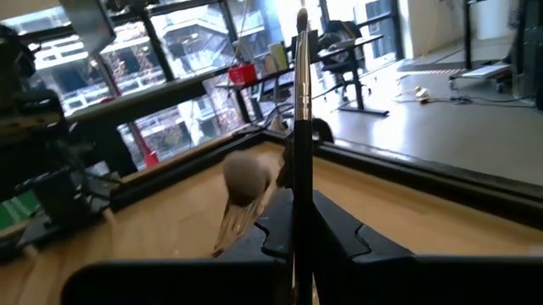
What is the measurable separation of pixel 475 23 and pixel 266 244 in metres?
4.552

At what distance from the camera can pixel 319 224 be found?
81 millimetres

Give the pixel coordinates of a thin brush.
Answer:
[301,128]

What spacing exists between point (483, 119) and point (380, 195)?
8.051 ft

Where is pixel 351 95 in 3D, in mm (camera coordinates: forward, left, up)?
(3598, -982, 758)

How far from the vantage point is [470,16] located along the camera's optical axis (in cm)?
312.4

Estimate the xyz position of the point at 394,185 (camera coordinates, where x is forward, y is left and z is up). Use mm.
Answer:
(313, -134, -37)

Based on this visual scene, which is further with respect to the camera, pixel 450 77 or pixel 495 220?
pixel 450 77

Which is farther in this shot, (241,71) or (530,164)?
(241,71)

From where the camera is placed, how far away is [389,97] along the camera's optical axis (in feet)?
10.656

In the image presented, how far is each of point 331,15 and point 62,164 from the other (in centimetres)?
370.9

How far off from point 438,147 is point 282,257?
2.270 m

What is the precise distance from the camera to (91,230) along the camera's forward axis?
17.08 inches

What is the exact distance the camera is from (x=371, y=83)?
3.562 meters

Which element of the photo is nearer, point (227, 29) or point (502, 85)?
point (502, 85)

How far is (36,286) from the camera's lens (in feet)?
1.089

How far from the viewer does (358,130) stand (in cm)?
271.6

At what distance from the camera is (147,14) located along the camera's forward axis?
1121mm
